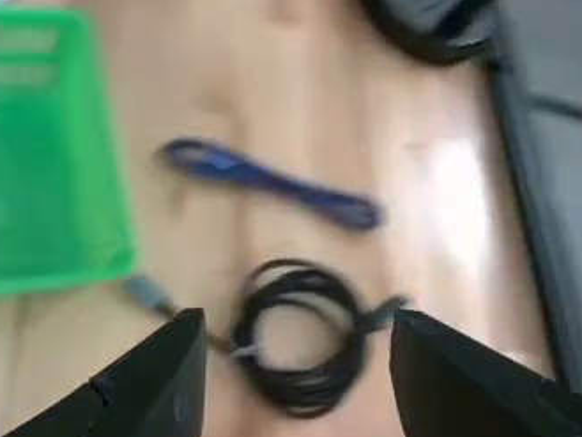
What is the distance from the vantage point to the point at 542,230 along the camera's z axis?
457 mm

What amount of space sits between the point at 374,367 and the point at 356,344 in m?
0.028

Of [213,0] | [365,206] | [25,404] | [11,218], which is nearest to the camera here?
[25,404]

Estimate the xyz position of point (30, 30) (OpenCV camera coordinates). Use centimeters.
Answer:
(-13.8, -10.0, 30.0)

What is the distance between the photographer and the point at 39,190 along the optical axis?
1.027 ft

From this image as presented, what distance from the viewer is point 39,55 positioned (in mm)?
315

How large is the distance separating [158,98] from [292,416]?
0.216m

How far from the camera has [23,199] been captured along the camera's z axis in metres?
0.307

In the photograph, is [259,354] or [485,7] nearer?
[259,354]

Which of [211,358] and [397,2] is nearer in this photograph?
[211,358]

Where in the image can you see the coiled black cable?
(299,337)

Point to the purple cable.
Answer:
(271, 186)

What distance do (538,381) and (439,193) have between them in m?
0.381

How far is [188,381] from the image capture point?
0.083m

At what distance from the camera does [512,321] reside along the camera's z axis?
0.425 meters

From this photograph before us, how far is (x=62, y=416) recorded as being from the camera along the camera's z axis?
0.063 meters

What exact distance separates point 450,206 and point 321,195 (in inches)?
4.67

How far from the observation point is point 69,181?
0.322 m

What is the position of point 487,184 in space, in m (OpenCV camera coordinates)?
(0.157, -0.027, 0.474)
